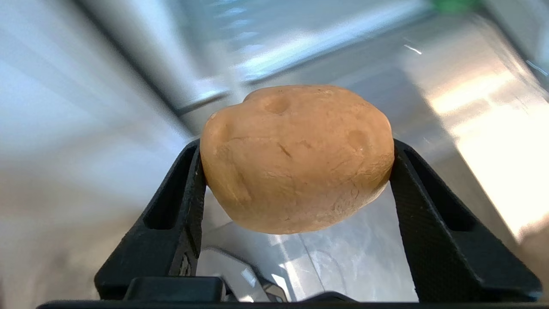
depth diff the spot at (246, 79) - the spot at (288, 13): 7 cm
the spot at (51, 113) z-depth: 37 cm
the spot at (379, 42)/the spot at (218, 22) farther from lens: The spot at (379, 42)
